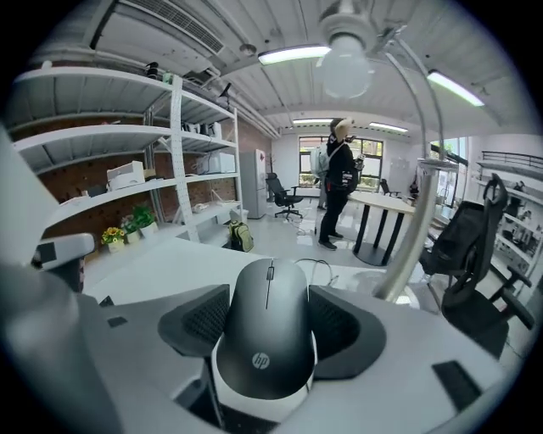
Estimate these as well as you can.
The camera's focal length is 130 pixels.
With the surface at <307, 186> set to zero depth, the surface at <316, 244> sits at -294 centimetres.
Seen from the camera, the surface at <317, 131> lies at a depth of 394 centimetres.
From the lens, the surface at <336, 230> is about 217 centimetres away.
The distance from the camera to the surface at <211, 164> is 143 centimetres.
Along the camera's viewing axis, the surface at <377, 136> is 343 centimetres out.
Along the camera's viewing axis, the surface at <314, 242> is 186 centimetres out.
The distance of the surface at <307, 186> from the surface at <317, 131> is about 208 centimetres.
